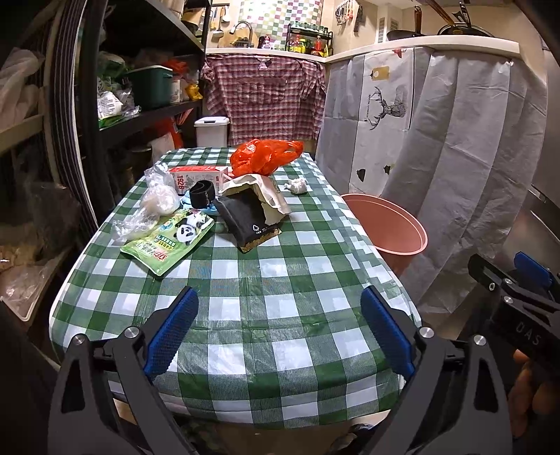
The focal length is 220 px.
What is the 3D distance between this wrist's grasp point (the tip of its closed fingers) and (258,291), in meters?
0.111

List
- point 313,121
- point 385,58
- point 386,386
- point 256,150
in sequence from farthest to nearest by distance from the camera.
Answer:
point 313,121 > point 385,58 > point 256,150 > point 386,386

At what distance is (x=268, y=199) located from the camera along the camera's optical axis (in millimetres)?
304

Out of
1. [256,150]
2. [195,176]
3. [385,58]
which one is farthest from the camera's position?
[385,58]

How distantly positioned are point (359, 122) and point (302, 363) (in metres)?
0.937

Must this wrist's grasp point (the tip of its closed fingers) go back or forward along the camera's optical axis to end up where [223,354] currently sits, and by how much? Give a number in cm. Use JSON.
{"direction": "forward", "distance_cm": 3.6}

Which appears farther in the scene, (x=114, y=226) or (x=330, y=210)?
(x=330, y=210)

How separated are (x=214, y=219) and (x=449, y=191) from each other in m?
0.560

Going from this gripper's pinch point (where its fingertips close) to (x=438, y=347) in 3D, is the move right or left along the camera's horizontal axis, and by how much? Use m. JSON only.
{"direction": "right", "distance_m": 0.059}

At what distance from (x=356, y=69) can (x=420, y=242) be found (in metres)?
0.854

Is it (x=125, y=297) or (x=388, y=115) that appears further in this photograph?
(x=388, y=115)

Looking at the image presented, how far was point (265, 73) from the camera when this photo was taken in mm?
1127

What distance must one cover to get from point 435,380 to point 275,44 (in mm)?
2215

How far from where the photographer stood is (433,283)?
1.526 ft

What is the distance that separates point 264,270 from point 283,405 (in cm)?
15.9

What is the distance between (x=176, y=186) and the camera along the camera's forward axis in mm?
378

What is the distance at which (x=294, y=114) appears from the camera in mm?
1318

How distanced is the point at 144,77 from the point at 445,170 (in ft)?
3.147

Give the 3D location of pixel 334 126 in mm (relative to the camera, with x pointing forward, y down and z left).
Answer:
(1097, -571, -306)

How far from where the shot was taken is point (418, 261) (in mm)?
544

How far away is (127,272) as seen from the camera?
0.221 m

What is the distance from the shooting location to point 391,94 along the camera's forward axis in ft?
1.942

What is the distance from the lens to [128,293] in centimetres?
19.7

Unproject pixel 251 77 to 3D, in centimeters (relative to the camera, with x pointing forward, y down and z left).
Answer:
(112.9, -96.4, 19.0)

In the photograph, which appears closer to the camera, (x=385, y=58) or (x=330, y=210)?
(x=330, y=210)

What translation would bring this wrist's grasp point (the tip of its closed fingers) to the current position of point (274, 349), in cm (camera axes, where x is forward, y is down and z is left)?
(4.7, 7.8, 0.5)

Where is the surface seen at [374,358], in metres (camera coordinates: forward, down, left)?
(0.170, 0.129, -0.093)
